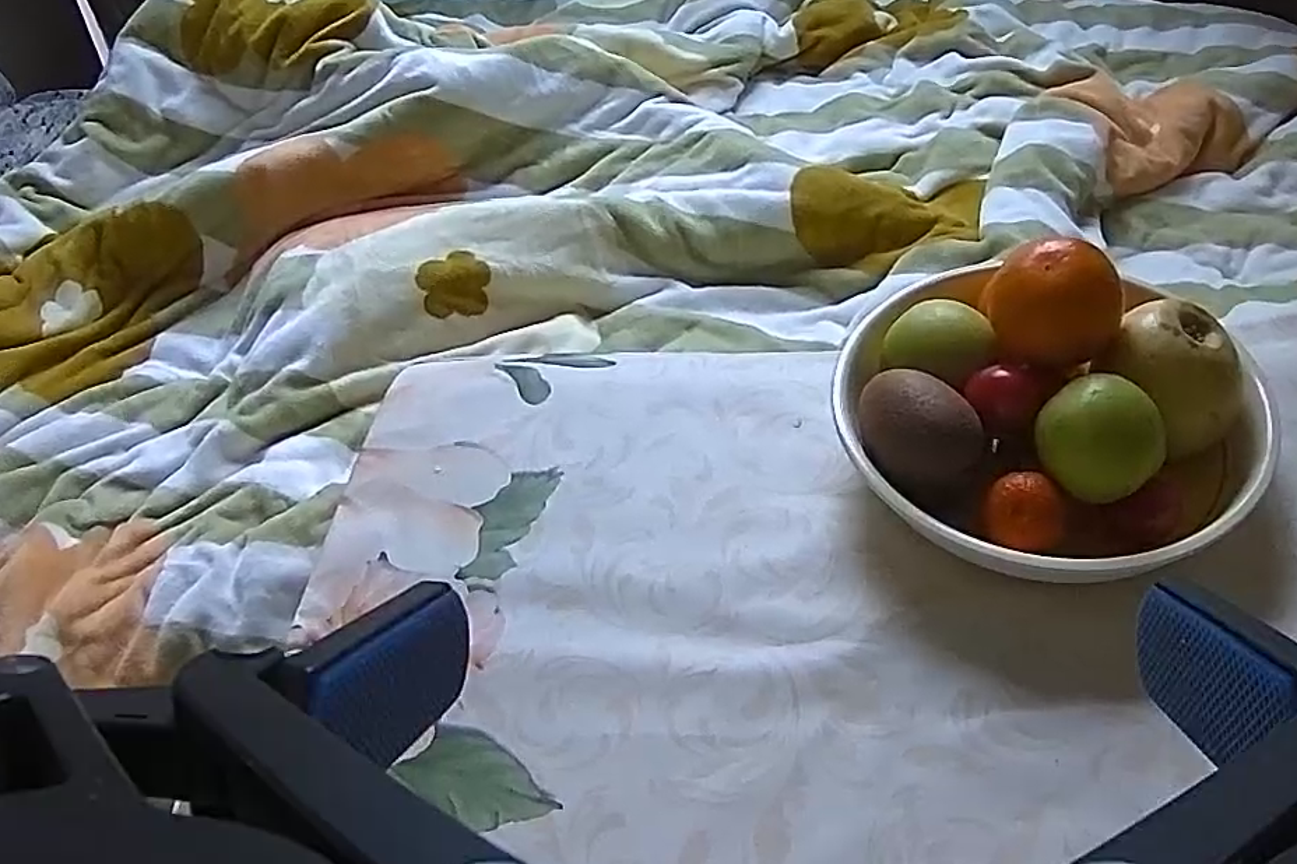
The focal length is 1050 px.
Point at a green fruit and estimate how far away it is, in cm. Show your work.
Position in the image: (1097, 434)
Edges: (1060, 389), (1141, 485)
Apparent size = √((1141 - 1060)² + (485 - 389)²) = 126 px
Physical size ≈ 5.0 cm
Depth = focal length · physical size / apparent size = 1050 · 5.0 / 126 = 41.7 cm
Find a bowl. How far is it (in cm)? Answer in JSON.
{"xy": [1254, 446], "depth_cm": 41.9}
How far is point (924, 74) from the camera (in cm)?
115.5
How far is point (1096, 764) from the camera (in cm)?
34.0
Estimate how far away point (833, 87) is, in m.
1.18
